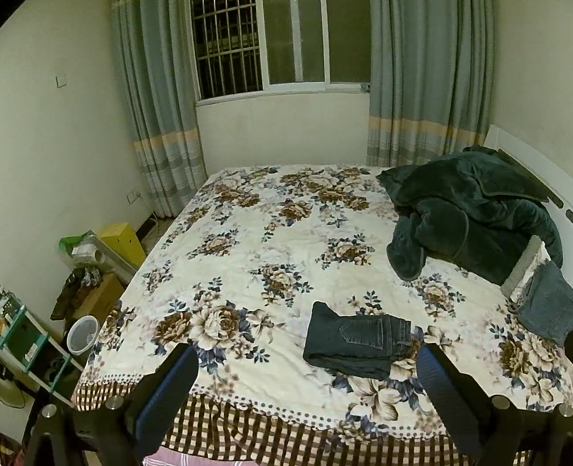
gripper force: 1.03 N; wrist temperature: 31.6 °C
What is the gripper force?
1.03 N
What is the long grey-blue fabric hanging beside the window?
It is a curtain.
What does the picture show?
A bedroom seen from above, with folded dark clothing on a flower-patterned bed, a crumpled dark blanket, curtains by a window, and dark gripper fingers in the foreground.
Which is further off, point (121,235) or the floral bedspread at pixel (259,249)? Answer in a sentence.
Point (121,235) is farther.
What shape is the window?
Rectangular.
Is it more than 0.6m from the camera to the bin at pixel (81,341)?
yep
